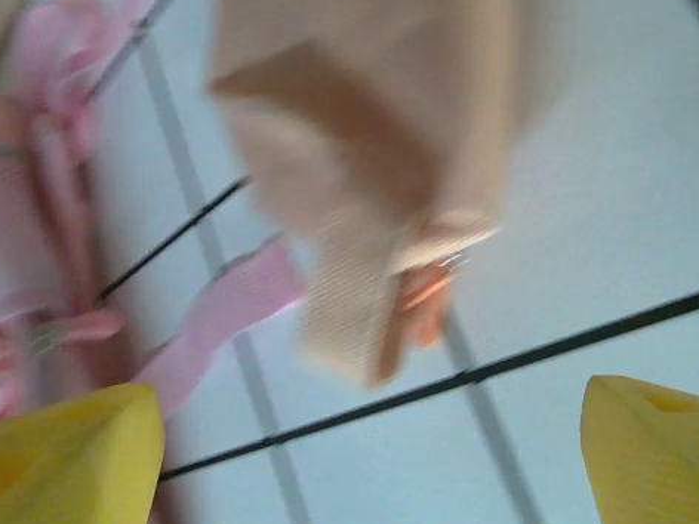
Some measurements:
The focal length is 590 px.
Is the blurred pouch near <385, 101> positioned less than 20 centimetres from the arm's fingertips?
Yes

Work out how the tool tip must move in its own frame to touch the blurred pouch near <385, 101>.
Right by 0.6 centimetres, then up by 2.6 centimetres, then forward by 7.9 centimetres

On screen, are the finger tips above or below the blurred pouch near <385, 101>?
Below

